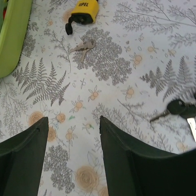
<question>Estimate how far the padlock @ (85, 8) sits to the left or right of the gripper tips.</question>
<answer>2.0 centimetres right</answer>
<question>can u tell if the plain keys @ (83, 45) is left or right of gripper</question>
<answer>right</answer>
